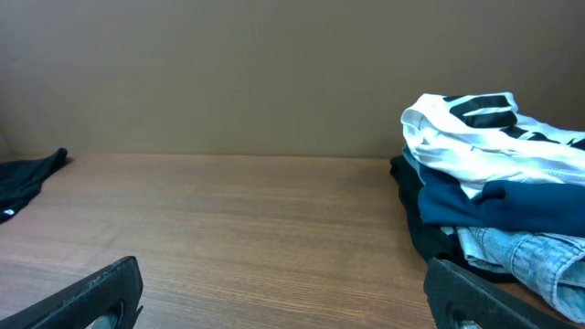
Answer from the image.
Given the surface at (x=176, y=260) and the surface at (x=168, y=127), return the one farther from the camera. surface at (x=168, y=127)
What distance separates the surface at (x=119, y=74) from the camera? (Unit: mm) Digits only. 665
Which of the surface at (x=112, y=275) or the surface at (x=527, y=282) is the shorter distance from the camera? surface at (x=112, y=275)
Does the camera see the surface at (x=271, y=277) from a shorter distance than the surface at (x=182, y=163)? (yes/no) Yes.
